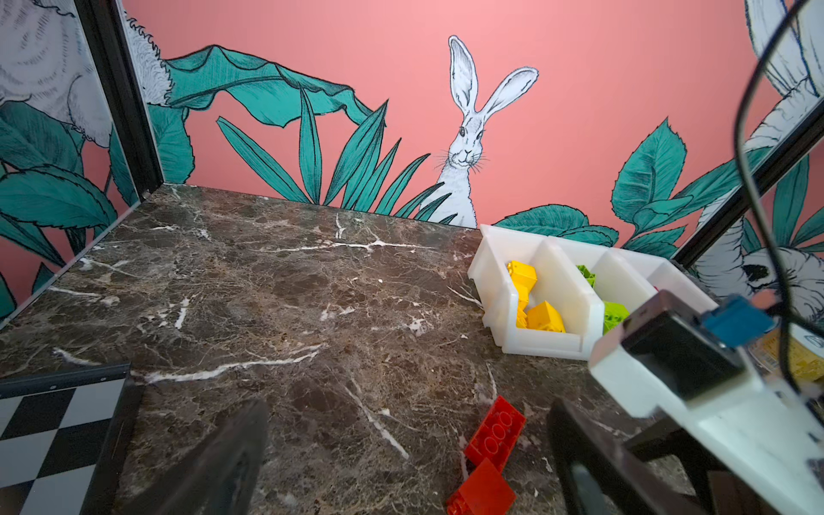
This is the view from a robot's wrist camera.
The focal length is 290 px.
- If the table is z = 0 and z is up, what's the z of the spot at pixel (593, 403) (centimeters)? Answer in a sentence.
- Its height is 0.0 centimeters.
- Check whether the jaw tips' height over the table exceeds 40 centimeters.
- no
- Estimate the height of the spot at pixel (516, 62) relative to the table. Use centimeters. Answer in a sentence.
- Its height is 27.5 centimeters.
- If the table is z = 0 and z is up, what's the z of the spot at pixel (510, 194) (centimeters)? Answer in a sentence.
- Its height is 6.6 centimeters.
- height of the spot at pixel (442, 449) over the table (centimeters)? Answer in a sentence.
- Its height is 0.0 centimeters.
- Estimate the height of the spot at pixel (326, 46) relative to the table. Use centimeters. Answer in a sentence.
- Its height is 22.8 centimeters.
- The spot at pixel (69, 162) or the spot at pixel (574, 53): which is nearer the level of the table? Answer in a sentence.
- It's the spot at pixel (69, 162).
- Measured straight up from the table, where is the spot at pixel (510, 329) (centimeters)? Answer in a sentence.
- It's 4.6 centimeters up.
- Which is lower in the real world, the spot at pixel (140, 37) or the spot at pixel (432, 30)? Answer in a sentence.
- It's the spot at pixel (140, 37).
